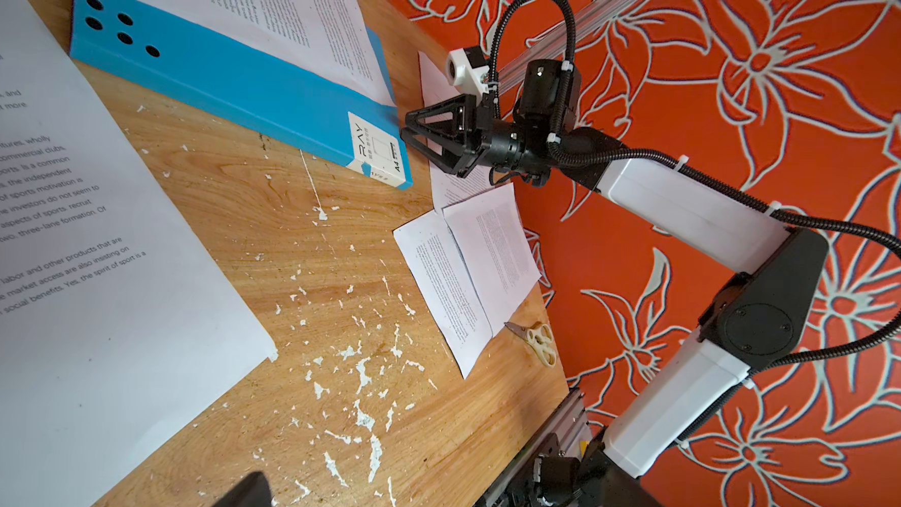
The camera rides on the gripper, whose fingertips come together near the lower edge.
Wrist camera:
The gripper should point straight at the white label at (373,144). How far must it move in each in-plane direction, in cm? Round it. -> 7cm left, then 5cm up
Along the approach axis only, how far from the fingertips to the white label at (373,144), in cm? Round it. -> around 38cm
